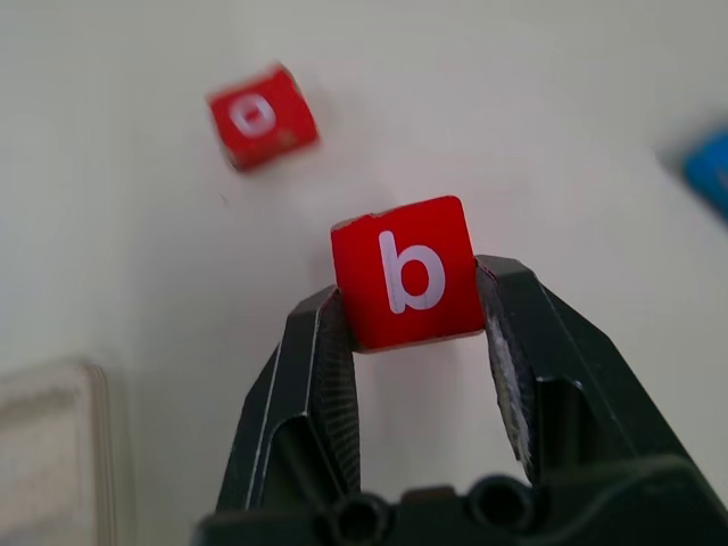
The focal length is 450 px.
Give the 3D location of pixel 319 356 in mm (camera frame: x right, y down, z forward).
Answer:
(-7, 14, 76)

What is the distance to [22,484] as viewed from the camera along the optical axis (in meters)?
0.113

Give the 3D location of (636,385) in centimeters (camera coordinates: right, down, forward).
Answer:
(3.9, 1.6, 6.2)

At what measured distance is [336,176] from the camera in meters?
0.143

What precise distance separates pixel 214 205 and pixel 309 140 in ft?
0.122

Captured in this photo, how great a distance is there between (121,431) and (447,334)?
9.4cm

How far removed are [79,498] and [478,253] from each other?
0.397 ft

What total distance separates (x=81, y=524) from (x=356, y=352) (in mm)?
81

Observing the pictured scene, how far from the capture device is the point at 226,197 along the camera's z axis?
0.144 metres

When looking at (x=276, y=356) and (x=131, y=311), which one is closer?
(x=276, y=356)

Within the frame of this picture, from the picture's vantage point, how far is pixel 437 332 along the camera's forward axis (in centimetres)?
10.0

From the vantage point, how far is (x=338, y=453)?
0.073 metres

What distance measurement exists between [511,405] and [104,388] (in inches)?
4.33

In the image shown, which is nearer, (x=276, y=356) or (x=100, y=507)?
(x=276, y=356)

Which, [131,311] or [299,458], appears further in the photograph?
[131,311]

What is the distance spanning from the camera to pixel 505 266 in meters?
0.090

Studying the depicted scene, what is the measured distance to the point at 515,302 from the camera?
0.076m

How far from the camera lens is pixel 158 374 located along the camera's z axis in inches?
5.09

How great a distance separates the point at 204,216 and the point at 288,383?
0.291ft

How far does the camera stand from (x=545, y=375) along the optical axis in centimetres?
6.4

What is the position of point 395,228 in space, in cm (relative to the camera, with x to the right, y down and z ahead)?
(0.9, -1.0, 10.4)
